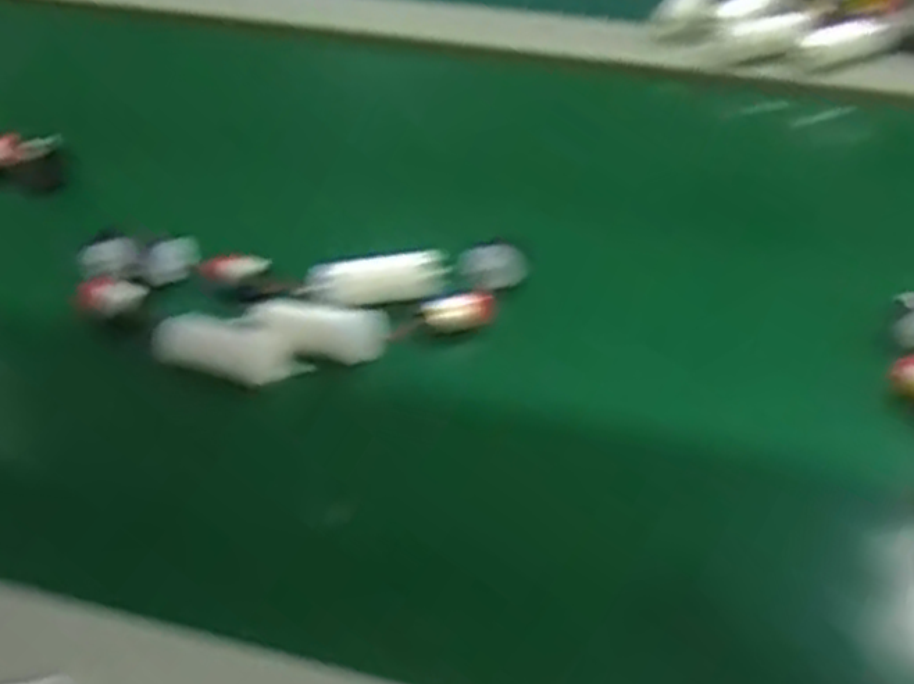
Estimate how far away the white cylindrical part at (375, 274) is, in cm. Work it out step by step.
Opposite edges: (304, 290), (448, 272)
True span: about 6.5 cm
Span in pixels = sqrt((448 - 304)^2 + (290 - 272)^2) = 145 px
Focal length: about 1100 px
Distance from the camera = focal length * true span / span in pixels = 1100 * 6.5 / 145 = 49.3 cm
